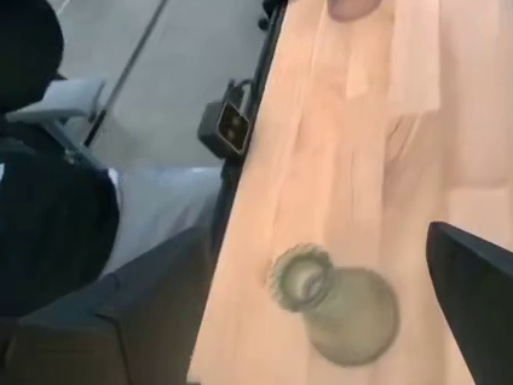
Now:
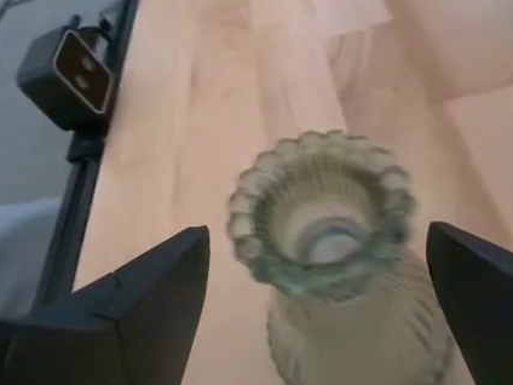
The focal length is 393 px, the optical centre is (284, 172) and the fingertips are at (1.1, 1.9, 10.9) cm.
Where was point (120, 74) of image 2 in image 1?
[254, 120]
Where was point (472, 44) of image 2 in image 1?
[487, 144]
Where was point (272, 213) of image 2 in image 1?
[290, 275]
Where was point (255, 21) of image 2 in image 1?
[348, 90]
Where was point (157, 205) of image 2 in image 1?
[265, 223]
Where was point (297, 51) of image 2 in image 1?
[368, 123]
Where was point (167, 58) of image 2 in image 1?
[285, 110]
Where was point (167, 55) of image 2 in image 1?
[286, 107]
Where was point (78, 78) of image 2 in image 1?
[229, 131]
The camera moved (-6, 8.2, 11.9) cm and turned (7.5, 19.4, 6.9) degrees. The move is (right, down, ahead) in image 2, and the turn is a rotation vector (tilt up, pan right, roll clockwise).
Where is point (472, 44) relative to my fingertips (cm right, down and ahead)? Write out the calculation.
In image 1: (487, 144)
Lens distortion: small
Without the rotation = (487, 144) rotated by (-7.5, -19.4, -6.9) degrees = (337, 182)
Parallax in y = 182 - 44 = 138 px
Pixels from centre = 182 - 172 = 10 px
Depth = (focal length * move down - pixels from centre * move ahead) / parallax = (393 * 8.2 - 10 * 11.9) / 138 = (3222.6 - 119) / 138 = 3103.6 / 138 = 22.5 cm
Right of the camera ≈ 10.9 cm
Down from the camera ≈ -7.4 cm
From the fingertips = (right, down, depth) - fingertips = (10.9, -7.4, 22.5) - (1.1, 1.9, 10.9) = (9.8, -9.3, 11.6) cm
Between the fingers? no
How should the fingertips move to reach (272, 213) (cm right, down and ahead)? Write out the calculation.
In image 1: (290, 275)
Lens distortion: small
Without the rotation = (290, 275) rotated by (-7.5, -19.4, -6.9) degrees = (167, 346)
Parallax in y = 346 - 213 = 133 px
Pixels from centre = 346 - 172 = 174 px
Depth = (focal length * move down - pixels from centre * move ahead) / parallax = (393 * 8.2 - 174 * 11.9) / 133 = (3222.6 - 2070.6) / 133 = 1152 / 133 = 8.7 cm
Right of the camera = (x - centre x) * depth / focal length = (272 - 284) * 8.7 / 393 = -0.3 cm
Down from the camera = (y - centre y) * depth / focal length = (213 - 172) * 8.7 / 393 = 0.9 cm
From the fingertips = (right, down, depth) - fingertips = (-0.3, 0.9, 8.7) - (1.1, 1.9, 10.9) = (-1.4, -1.0, -2.2) cm
Between the fingers? maybe
